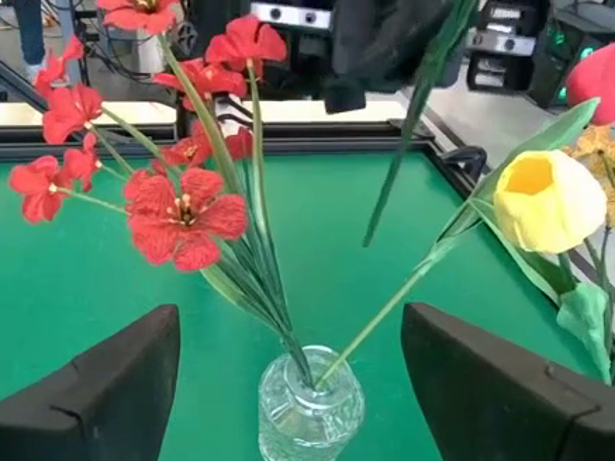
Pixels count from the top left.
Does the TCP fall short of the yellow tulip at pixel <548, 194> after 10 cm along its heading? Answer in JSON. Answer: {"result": false}
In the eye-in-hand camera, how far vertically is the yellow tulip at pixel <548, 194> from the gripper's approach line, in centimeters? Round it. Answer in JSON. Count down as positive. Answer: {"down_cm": -2}
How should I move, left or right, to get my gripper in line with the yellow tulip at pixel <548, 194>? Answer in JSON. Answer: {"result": "right"}
